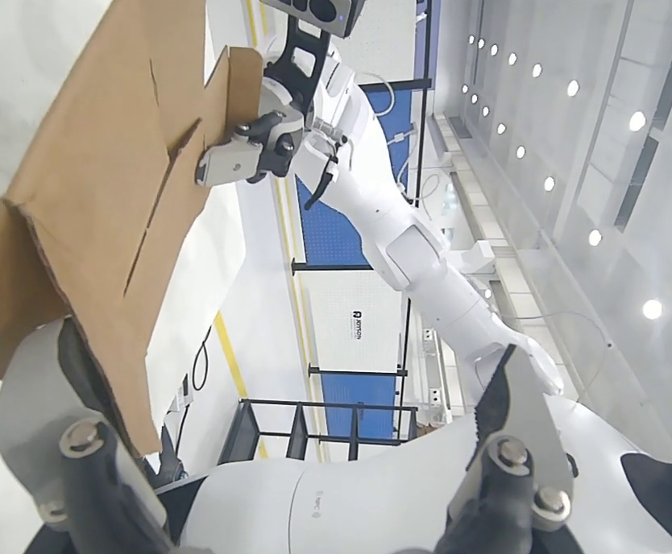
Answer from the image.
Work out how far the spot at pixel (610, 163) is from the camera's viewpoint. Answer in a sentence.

From where the picture was taken, the spot at pixel (610, 163) is about 4.326 metres away.

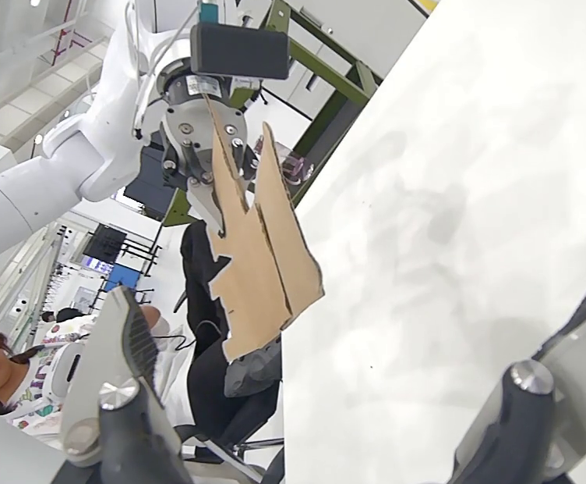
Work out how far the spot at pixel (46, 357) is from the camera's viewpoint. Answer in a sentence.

From where the picture was taken, the spot at pixel (46, 357) is about 1.001 metres away.

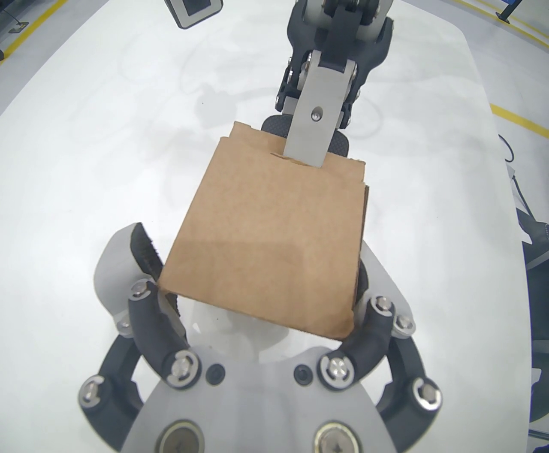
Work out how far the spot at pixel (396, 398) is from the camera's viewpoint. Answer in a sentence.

From where the picture was taken, the spot at pixel (396, 398) is about 0.062 metres away.

